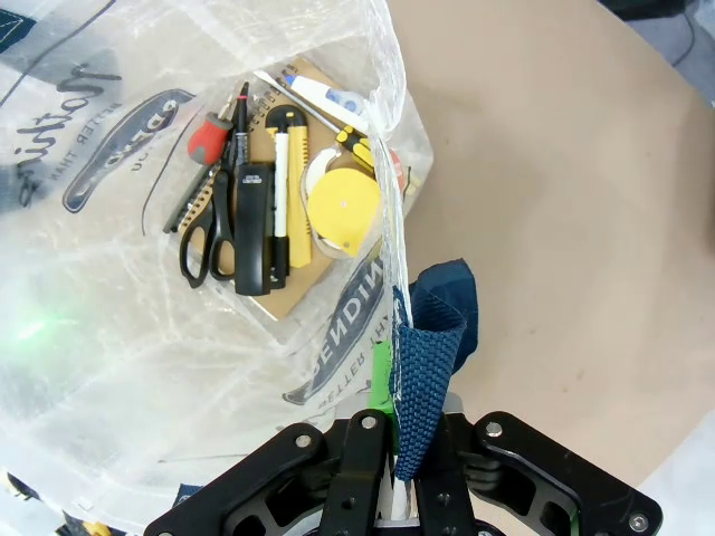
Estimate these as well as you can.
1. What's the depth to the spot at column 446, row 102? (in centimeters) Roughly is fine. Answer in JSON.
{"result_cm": 33}
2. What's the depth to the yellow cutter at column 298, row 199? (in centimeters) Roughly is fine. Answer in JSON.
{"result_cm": 30}
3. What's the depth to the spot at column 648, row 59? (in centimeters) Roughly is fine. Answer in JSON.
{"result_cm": 29}
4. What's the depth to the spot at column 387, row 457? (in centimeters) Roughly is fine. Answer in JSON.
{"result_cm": 9}
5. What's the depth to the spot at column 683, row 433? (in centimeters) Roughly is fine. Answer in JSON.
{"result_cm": 37}
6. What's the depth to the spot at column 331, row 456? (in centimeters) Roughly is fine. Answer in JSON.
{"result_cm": 10}
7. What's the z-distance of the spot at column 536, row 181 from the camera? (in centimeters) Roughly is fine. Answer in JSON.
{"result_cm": 33}
